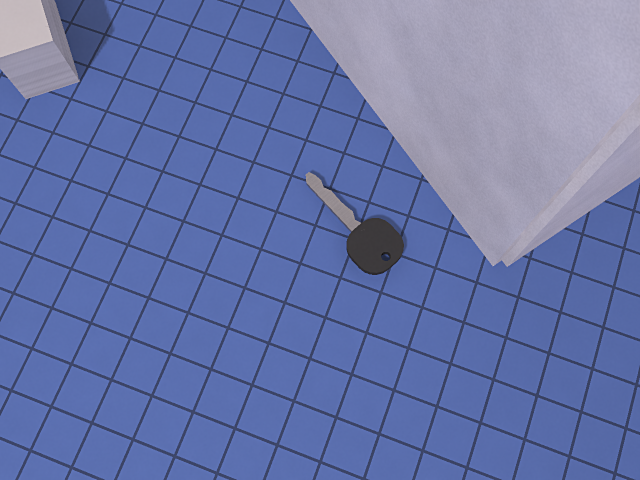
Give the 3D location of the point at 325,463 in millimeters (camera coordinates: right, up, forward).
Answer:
(2, -86, 276)

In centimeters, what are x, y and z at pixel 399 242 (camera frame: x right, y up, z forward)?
(3.3, -0.1, 29.8)

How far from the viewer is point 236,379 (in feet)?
0.936

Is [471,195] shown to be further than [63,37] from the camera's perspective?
No

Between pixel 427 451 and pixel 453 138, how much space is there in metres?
0.120

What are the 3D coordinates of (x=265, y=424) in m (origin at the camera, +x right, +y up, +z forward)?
(-0.021, -0.072, 0.280)

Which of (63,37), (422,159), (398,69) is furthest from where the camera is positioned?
(63,37)

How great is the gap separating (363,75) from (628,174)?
0.114 m

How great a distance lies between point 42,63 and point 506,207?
20.2 centimetres

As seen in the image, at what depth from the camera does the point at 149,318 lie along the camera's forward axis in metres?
0.293

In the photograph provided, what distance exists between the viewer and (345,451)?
27.7 cm

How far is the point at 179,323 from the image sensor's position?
292 millimetres

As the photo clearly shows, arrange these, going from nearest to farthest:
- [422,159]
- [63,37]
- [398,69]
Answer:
[398,69] → [422,159] → [63,37]

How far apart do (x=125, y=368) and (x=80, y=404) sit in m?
0.022

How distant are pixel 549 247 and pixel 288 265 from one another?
11.0 centimetres

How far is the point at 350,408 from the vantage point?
282 mm

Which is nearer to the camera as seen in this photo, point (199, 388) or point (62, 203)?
point (199, 388)

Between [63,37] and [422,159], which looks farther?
[63,37]

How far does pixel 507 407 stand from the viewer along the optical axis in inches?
11.07

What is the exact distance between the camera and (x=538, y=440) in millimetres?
277

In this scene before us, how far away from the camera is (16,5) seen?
0.980ft

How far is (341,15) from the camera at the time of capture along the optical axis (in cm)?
29.0

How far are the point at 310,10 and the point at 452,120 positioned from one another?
0.341 feet
